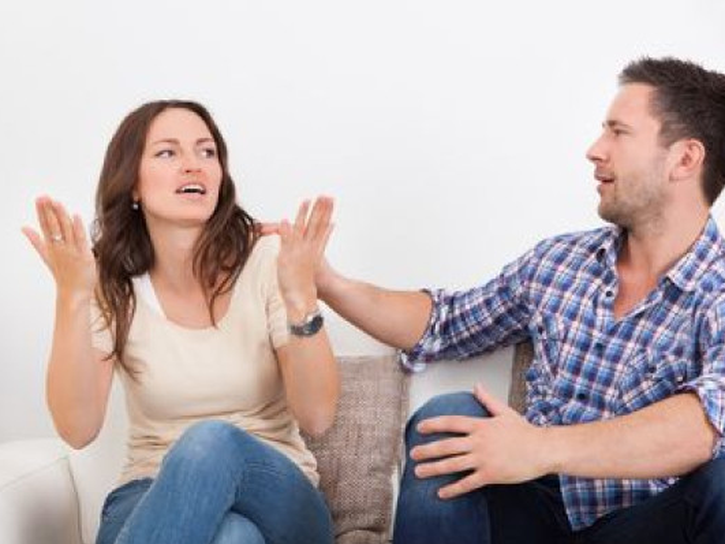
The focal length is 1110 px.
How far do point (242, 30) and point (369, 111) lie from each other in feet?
1.15

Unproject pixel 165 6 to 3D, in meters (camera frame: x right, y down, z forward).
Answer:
(-0.45, -0.61, 2.57)

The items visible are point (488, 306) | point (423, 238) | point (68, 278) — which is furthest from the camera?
point (423, 238)

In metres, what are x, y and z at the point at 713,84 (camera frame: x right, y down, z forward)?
(0.61, -0.33, 1.93)

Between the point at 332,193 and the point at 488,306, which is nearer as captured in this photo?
the point at 488,306

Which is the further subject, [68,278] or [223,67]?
[223,67]

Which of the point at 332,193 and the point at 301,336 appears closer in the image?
the point at 301,336

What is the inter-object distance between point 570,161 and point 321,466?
873mm

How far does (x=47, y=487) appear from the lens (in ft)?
6.47

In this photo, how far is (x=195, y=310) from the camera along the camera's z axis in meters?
1.94

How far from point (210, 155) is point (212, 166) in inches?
1.5

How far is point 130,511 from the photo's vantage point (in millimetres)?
1753

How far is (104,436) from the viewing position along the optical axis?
6.98ft

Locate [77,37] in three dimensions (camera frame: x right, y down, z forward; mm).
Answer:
(-672, -551, 2628)

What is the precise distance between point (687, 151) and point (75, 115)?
143cm

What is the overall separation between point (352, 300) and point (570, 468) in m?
0.60

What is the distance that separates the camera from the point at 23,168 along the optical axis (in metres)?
2.67

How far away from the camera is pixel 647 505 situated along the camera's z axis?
5.56 ft

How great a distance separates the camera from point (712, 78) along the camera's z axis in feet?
6.35

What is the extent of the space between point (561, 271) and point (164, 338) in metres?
0.71

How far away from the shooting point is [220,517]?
157cm

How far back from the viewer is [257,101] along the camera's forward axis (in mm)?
2527

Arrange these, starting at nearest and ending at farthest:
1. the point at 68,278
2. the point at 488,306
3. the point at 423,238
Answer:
the point at 68,278
the point at 488,306
the point at 423,238
